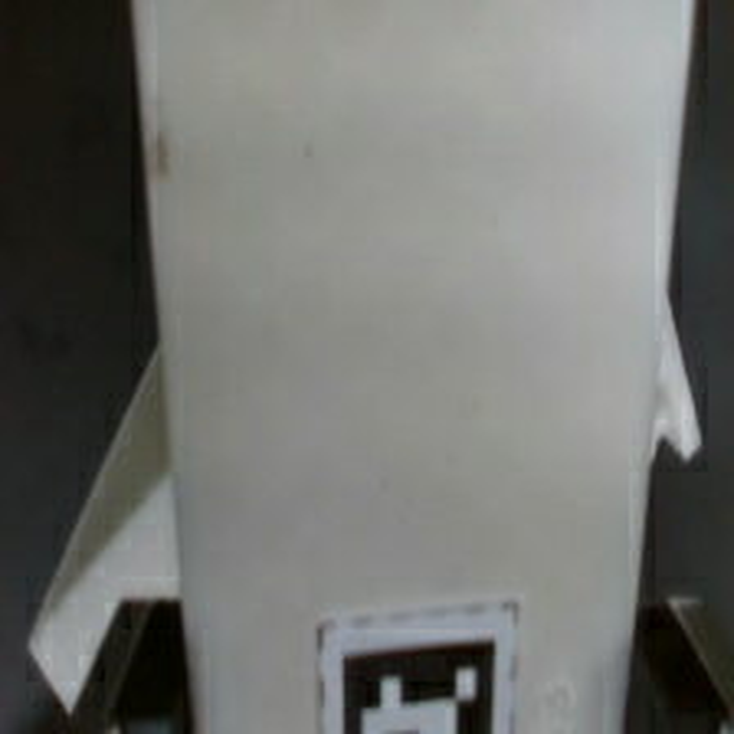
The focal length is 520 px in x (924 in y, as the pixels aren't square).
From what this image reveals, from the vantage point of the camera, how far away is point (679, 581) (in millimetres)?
281

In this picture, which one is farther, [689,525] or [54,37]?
[689,525]

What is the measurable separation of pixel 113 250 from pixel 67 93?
0.122 feet

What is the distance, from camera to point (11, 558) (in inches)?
9.15

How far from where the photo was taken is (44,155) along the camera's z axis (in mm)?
205

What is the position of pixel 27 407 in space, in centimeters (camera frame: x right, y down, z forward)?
(-14.7, 1.1, 22.2)

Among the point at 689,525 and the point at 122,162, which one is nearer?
the point at 122,162

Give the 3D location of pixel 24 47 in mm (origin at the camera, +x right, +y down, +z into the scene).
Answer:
(-133, -67, 197)

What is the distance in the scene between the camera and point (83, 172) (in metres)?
0.21

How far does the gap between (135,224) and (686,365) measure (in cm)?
25.9

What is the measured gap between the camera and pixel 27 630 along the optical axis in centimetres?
23.9

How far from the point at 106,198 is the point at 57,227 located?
0.069ft

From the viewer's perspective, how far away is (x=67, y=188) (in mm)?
208

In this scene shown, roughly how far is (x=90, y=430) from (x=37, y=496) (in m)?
0.03

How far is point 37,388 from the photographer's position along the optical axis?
0.22 m

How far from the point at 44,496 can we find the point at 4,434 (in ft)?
0.07

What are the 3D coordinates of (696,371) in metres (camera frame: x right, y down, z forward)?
(0.162, 0.003, 0.260)

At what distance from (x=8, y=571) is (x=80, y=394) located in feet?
0.20

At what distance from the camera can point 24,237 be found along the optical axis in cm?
21.0

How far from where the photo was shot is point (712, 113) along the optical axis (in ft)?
0.78

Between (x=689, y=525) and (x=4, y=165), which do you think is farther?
(x=689, y=525)
